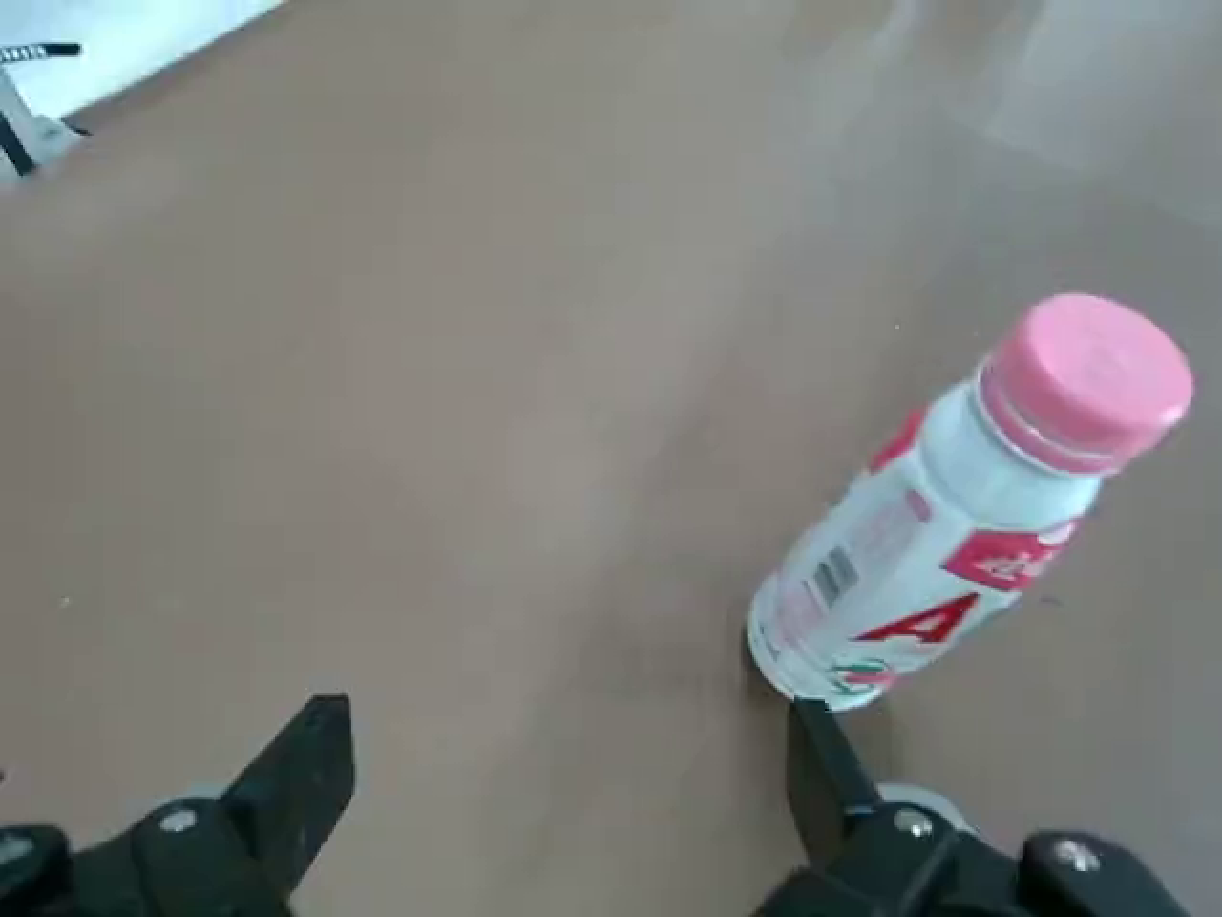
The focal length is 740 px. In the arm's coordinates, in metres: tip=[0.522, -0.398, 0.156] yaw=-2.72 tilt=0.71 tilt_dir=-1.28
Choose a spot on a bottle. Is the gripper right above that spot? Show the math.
Bottle: pixel (986, 482)
Spot straight below the gripper: (555, 816)
Gap right in the picture ≈ 0.101 m
Gap up in the picture ≈ 0.057 m
Picture right, in the arm's axes = (cos(yaw), sin(yaw)) = (cos(-2.72), sin(-2.72)) = (-0.912, -0.409)
Picture up, in the arm's axes = (-sin(yaw), cos(yaw)) = (0.409, -0.912)
Move = gap right · picture right + gap up · picture up = 0.101 · (-0.912, -0.409) + 0.057 · (0.409, -0.912) = (-0.069, -0.093) m
Target = tip + move = (0.522, -0.398) + (-0.069, -0.093) = (0.453, -0.491) m
Distance to move = √((-0.069)² + (-0.093)²) = 0.116 m
Lined up (within 0.02 m)? 0.116 ≥ 0.02, so no
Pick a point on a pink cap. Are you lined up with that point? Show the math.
Pink cap: pixel (1083, 386)
Spot straight below the gripper: (555, 816)
Gap right in the picture ≈ 0.108 m
Gap up in the picture ≈ 0.062 m
Picture right, in the arm's axes = (cos(yaw), sin(yaw)) = (cos(-2.72), sin(-2.72)) = (-0.912, -0.409)
Picture up, in the arm's axes = (-sin(yaw), cos(yaw)) = (0.409, -0.912)
Move = gap right · picture right + gap up · picture up = 0.108 · (-0.912, -0.409) + 0.062 · (0.409, -0.912) = (-0.073, -0.101) m
Target = tip + move = (0.522, -0.398) + (-0.073, -0.101) = (0.449, -0.499) m
Distance to move = √((-0.073)² + (-0.101)²) = 0.125 m
Lined up (within 0.02 m)? 0.125 ≥ 0.02, so no
